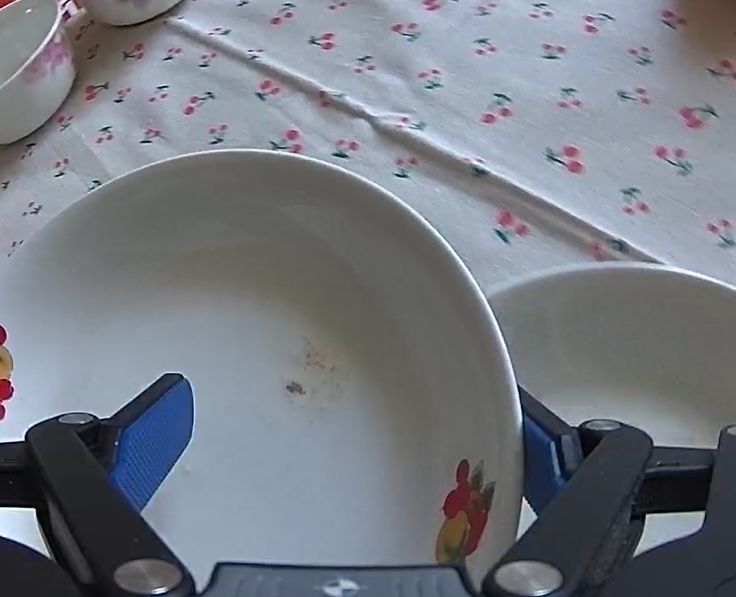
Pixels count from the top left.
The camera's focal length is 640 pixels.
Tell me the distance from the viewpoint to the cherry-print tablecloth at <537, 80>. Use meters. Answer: Approx. 0.278 m
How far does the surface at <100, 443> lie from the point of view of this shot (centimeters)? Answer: Approx. 10.0 cm
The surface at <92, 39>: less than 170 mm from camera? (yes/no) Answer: No
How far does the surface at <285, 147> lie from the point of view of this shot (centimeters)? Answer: Approx. 29.4 cm
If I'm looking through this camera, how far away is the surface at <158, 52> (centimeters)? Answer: Approx. 35.7 cm
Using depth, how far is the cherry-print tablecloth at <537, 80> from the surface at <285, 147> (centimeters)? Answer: Approx. 12.2 cm
